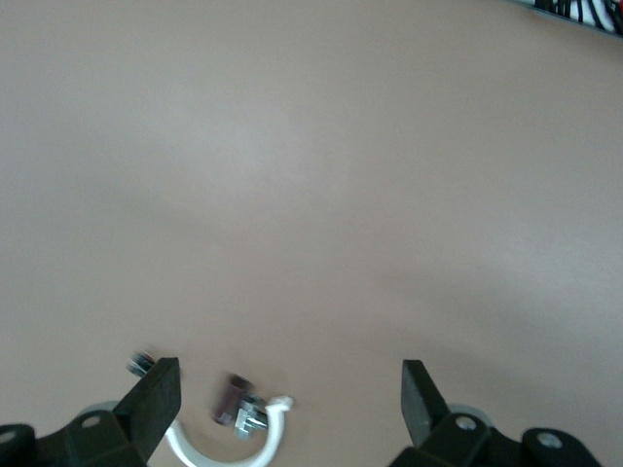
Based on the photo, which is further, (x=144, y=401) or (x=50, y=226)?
(x=50, y=226)

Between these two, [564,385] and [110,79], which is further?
[110,79]

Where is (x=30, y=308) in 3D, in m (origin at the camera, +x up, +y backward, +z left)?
(-0.107, -0.562, 0.427)

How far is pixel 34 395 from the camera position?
1.871 feet

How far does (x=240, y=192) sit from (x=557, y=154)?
40.0 centimetres

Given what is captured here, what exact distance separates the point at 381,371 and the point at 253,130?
1.185 feet

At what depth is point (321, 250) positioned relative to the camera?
0.499 meters

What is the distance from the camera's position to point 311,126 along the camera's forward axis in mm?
490

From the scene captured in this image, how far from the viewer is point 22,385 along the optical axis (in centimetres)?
57.2

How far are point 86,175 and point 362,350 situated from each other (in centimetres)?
45.9

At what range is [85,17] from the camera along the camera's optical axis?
0.521 meters

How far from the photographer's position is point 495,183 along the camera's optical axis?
46.5 cm

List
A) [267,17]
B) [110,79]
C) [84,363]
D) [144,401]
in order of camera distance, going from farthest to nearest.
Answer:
1. [84,363]
2. [110,79]
3. [267,17]
4. [144,401]

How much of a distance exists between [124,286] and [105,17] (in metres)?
0.375

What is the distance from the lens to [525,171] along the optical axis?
460mm

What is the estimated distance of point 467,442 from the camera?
3.82 inches

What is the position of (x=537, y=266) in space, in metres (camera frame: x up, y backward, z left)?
(-0.035, -0.465, -0.277)
